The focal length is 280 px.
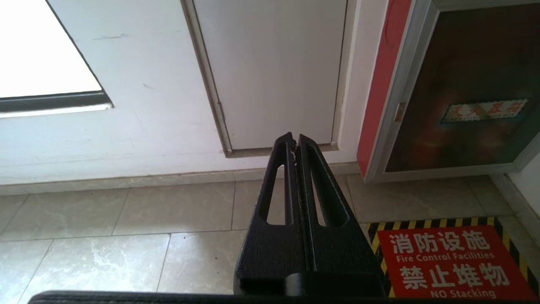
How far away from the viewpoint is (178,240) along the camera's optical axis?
4.329 feet

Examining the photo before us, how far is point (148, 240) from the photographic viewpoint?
4.374ft

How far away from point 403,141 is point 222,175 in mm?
904

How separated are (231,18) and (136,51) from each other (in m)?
0.37

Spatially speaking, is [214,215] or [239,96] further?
[214,215]

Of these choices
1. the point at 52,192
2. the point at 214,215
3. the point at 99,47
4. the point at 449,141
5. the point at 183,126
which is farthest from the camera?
the point at 52,192

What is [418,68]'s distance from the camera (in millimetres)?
854

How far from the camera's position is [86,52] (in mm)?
996

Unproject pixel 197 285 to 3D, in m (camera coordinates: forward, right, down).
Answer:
(1.178, -0.324, 0.576)

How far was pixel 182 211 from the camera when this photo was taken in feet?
4.68

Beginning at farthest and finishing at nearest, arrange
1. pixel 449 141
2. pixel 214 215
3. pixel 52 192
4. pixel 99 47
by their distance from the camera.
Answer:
pixel 52 192 → pixel 214 215 → pixel 449 141 → pixel 99 47

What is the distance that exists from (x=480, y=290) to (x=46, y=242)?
6.546 feet

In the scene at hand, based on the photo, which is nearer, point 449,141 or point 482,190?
point 449,141

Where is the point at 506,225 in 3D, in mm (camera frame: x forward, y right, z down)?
(1237, 1064, 335)

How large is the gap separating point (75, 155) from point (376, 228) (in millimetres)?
1535

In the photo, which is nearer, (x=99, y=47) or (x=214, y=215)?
(x=99, y=47)

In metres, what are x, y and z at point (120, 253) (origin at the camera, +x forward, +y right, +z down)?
(1.305, -0.729, 0.487)

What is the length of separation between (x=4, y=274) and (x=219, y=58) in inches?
56.84

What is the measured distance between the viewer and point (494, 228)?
1.23m

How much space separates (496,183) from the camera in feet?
4.50

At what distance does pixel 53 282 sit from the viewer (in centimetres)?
123.8

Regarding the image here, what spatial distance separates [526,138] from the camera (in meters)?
1.11

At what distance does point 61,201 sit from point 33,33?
36.80 inches
